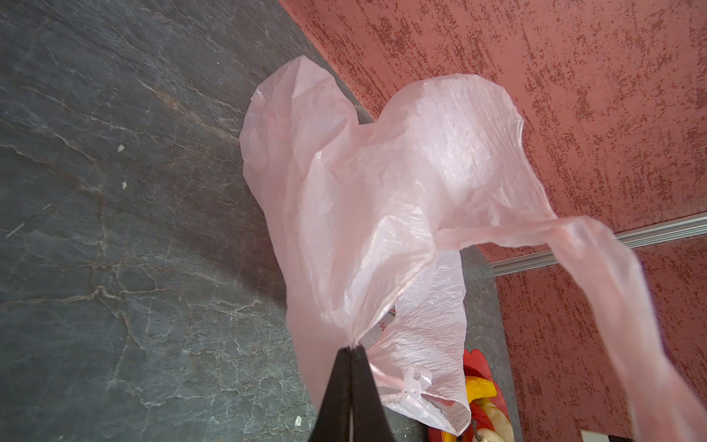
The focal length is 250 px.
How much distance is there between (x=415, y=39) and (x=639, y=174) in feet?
1.860

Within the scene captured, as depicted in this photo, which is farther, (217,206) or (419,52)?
(419,52)

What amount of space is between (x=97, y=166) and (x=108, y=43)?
0.362ft

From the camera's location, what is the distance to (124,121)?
7.90 inches

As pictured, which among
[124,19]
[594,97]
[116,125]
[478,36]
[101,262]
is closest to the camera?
[101,262]

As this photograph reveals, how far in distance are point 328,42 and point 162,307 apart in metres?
0.482

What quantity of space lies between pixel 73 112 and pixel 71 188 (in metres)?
0.056

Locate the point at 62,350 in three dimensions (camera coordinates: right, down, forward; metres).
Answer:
(-0.166, 0.070, 0.143)

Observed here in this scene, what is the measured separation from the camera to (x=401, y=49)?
454 millimetres

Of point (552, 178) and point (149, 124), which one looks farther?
point (552, 178)

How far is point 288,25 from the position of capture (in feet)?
1.346

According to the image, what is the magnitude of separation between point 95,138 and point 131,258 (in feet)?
0.293

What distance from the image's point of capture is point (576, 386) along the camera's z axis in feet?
2.015

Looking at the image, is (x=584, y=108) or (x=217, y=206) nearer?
(x=217, y=206)

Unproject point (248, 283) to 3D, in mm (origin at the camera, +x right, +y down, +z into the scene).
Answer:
(-95, 56, 232)

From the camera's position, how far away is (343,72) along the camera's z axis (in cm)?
50.4

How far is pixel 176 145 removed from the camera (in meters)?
0.224

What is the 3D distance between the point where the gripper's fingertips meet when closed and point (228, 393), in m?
0.158

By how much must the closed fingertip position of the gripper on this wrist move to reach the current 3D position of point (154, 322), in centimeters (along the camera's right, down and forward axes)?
(-13.8, 1.7, 8.2)

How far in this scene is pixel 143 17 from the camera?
0.239 metres

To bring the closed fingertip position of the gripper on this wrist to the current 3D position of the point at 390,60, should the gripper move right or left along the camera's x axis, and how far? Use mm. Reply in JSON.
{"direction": "right", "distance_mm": 77}

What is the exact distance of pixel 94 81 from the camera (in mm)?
194

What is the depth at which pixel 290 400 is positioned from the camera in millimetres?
227

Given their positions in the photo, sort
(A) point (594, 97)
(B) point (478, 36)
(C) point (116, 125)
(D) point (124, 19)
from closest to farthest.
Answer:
(C) point (116, 125), (D) point (124, 19), (B) point (478, 36), (A) point (594, 97)

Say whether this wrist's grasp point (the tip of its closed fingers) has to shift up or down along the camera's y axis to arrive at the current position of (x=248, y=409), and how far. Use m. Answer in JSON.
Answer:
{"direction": "down", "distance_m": 0.091}

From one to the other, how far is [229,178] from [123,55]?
0.412 feet

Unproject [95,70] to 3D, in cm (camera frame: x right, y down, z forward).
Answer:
(-20.3, -11.1, 19.8)
